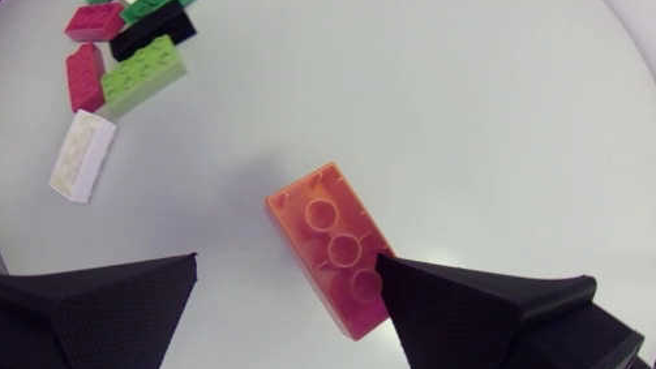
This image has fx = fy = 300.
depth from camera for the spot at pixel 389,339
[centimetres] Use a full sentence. In camera coordinates, the spot at pixel 389,339 has a depth of 17.1 cm.
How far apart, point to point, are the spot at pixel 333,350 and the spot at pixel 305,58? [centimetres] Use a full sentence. The spot at pixel 305,58 lies at a distance from the spot at pixel 333,350 of about 19.6 cm.
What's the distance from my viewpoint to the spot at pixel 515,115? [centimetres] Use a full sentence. Relative to the camera, the spot at pixel 515,115 sits at a depth of 20.1 cm.
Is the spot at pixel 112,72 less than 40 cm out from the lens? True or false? true
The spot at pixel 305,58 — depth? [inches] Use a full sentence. The z-distance from the camera to the spot at pixel 305,58 is 7.7 in.
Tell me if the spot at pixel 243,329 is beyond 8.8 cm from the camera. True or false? true
